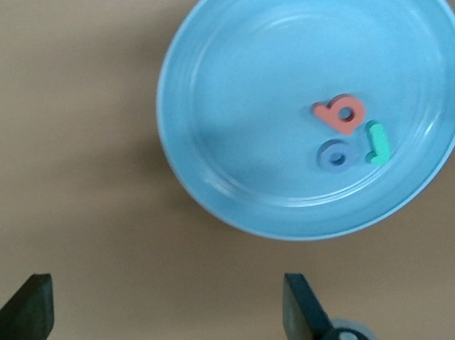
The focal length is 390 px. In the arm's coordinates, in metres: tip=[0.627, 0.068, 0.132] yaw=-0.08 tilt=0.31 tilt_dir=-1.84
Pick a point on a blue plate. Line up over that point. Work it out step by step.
Blue plate: pixel (315, 23)
Where the gripper would land: (189, 156)
Gap right in the image ~ 0.082 m
Gap up in the image ~ 0.089 m
Image right, in the arm's axes = (cos(yaw), sin(yaw)) = (cos(-0.08), sin(-0.08)) = (0.997, -0.080)
Image up, in the arm's axes = (-sin(yaw), cos(yaw)) = (0.080, 0.997)
Move = gap right * image right + gap up * image up = 0.082 * (0.997, -0.080) + 0.089 * (0.080, 0.997) = (0.089, 0.082) m
Goal = tip + move = (0.627, 0.068) + (0.089, 0.082) = (0.716, 0.150) m
Length of the move = sqrt(0.089**2 + 0.082**2) = 0.121 m
Lined up to begin with (within 0.02 m)? 0.121 >= 0.02, so no
